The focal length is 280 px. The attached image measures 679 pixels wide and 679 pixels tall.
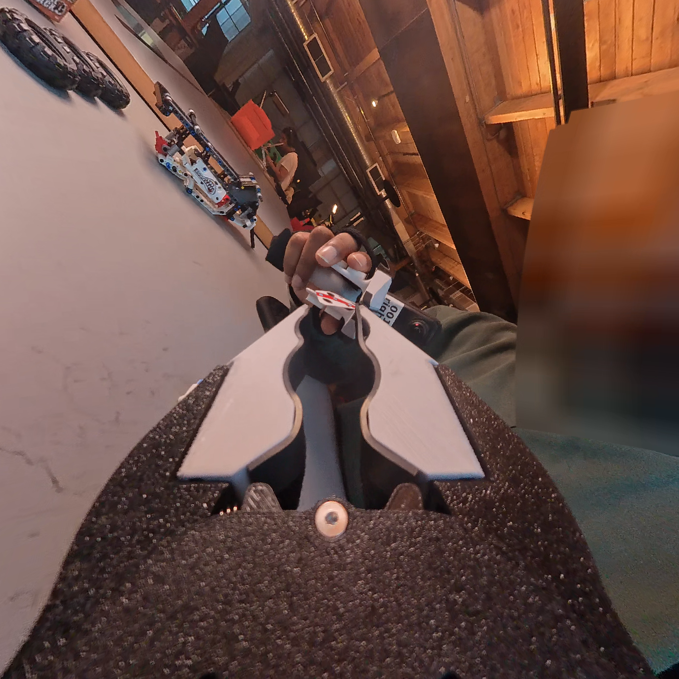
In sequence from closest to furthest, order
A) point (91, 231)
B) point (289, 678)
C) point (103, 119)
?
1. point (289, 678)
2. point (91, 231)
3. point (103, 119)

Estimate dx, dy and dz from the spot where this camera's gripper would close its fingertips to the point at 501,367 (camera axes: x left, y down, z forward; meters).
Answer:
(-0.211, 0.051, 0.219)

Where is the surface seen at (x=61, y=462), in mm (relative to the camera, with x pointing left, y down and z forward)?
(113, 50, 116)

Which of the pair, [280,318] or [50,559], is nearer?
[50,559]

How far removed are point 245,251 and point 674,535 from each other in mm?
606

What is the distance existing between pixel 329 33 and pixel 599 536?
7.288m

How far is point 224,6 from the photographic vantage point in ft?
13.156

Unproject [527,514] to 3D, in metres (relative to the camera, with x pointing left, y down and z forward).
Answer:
(-0.037, 0.035, 0.057)

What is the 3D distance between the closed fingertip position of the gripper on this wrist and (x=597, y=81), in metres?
3.829

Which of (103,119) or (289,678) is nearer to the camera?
(289,678)

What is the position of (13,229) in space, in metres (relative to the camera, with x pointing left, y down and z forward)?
(0.179, -0.060, 0.156)

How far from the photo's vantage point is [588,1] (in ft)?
7.095

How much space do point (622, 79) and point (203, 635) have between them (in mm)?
3751

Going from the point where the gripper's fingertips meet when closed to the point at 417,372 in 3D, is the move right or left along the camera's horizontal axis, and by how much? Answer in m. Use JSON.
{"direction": "right", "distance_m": 0.026}

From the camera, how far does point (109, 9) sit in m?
0.531

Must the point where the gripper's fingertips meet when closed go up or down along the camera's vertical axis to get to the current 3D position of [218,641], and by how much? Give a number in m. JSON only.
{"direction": "down", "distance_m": 0.056}

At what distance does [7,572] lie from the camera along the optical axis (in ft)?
0.292

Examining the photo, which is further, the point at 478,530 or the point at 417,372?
the point at 417,372

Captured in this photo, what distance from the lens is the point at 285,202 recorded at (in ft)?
11.139

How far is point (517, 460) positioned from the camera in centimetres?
6.7

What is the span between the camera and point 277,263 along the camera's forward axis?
0.285 metres

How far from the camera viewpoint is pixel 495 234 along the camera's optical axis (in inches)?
170.07

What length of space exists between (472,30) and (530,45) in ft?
2.262

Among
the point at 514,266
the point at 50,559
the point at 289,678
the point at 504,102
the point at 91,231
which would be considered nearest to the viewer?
the point at 289,678

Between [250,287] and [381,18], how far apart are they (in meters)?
4.738

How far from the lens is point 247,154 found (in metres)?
1.347

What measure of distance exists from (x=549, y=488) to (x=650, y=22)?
11.667 feet
